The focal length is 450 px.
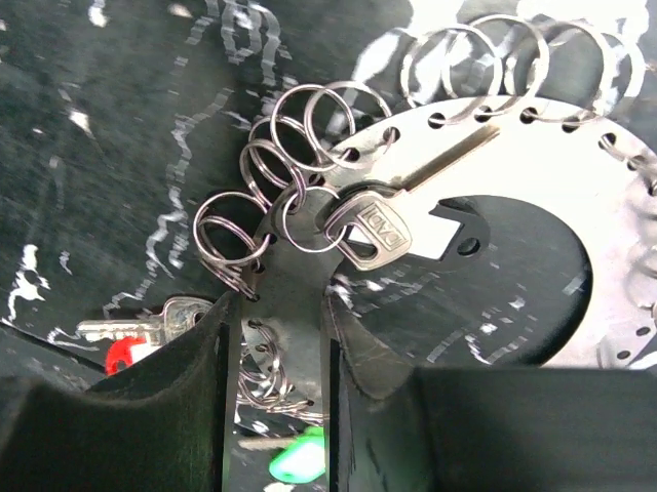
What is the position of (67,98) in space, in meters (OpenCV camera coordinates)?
(-0.072, -0.041, 0.118)

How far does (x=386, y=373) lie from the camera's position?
0.079m

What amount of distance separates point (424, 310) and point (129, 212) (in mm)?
103

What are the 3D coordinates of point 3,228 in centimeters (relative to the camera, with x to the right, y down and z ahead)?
(-10.8, -0.6, 14.2)

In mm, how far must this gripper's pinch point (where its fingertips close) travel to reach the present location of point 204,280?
28

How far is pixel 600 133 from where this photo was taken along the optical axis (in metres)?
0.119

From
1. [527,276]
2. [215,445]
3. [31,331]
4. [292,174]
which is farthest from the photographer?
[31,331]

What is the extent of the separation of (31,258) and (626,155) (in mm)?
187

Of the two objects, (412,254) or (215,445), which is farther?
(412,254)

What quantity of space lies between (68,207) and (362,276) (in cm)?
9.7

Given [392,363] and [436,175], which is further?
[436,175]

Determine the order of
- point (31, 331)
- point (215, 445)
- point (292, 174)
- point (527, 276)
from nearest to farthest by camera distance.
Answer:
point (215, 445) < point (292, 174) < point (527, 276) < point (31, 331)

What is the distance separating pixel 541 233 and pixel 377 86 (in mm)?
68

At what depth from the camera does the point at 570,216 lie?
0.134 m

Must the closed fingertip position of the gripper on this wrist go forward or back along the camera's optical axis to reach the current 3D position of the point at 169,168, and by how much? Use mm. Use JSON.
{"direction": "back", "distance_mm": 20}

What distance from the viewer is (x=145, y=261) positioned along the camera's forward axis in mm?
148

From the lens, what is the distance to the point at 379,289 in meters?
0.151

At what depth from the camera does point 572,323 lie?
15.6 centimetres

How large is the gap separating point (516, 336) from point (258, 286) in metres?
0.093

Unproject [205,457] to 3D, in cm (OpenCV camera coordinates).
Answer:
(-2.1, 3.7, 7.6)

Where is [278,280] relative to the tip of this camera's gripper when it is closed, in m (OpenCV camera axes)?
(-0.001, -0.008, -0.002)

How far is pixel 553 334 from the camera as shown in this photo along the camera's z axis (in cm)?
15.9

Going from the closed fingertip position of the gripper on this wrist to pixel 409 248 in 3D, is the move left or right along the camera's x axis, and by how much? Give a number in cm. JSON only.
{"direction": "right", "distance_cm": 4.0}

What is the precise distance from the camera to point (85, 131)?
0.404 feet

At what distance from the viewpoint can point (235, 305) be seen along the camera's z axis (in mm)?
130

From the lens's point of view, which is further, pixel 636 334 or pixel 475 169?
pixel 636 334

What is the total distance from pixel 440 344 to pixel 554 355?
0.041 meters
